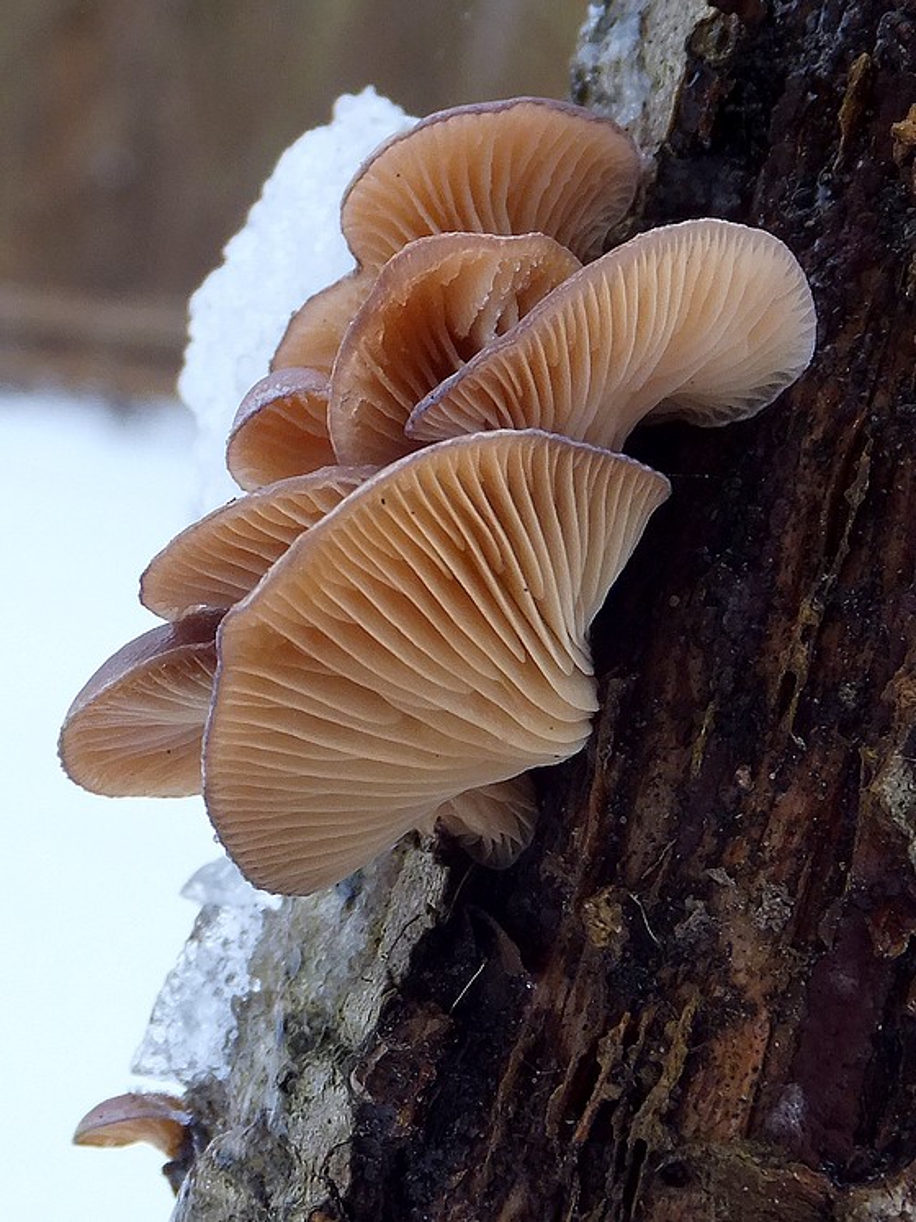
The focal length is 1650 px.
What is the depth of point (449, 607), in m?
0.205
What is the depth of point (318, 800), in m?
0.228
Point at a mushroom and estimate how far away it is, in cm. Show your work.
Pixel: (416, 650)
Edge pixels: (226, 846), (609, 453)
Size in pixels = √((609 − 226)² + (846 − 453)²) = 549 px
True size ≈ 7.0 cm
Depth = focal length × true size ÷ size in pixels = 1650 × 7.0 ÷ 549 = 21.0 cm
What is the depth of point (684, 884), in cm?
22.6
